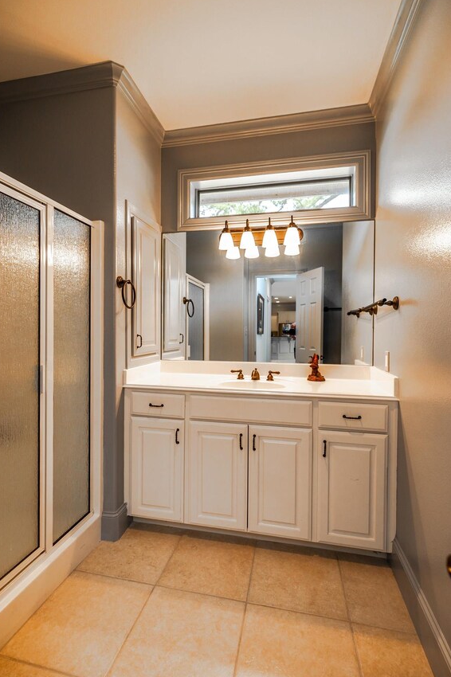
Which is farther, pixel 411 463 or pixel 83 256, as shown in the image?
pixel 83 256

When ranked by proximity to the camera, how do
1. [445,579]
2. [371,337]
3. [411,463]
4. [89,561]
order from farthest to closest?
1. [371,337]
2. [89,561]
3. [411,463]
4. [445,579]

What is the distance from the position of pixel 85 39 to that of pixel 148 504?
8.48 ft

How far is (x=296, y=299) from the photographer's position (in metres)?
2.44

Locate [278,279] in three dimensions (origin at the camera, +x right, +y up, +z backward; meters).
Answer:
(0.38, 0.43, -2.47)

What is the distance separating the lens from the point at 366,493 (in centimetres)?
181

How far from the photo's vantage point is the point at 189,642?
4.52ft

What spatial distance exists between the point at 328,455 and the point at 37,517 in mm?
1441

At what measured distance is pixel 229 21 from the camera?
1.65 meters

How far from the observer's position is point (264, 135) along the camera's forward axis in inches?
95.1

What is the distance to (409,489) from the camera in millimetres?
1587

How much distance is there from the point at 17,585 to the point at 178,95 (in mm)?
2698

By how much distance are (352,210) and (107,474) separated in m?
2.29

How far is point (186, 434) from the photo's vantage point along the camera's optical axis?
6.68 feet

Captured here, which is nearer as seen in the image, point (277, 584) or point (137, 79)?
point (277, 584)

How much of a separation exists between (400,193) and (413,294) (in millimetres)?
564

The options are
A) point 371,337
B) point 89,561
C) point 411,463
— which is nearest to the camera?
point 411,463

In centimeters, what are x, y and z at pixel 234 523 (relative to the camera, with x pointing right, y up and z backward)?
(5, -105, -198)

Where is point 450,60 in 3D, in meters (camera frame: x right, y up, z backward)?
(0.77, 0.96, -1.17)

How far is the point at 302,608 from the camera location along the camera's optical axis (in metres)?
1.56

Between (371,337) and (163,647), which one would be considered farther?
(371,337)

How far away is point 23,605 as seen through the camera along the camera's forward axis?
144cm

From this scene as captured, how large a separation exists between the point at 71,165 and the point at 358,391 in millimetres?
2137
